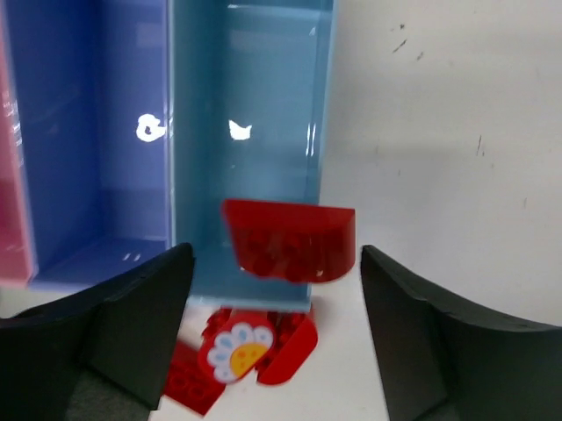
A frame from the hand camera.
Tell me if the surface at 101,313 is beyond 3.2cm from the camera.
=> yep
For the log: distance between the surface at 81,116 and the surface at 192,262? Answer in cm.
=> 13.0
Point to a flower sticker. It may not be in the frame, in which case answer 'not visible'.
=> 235,347
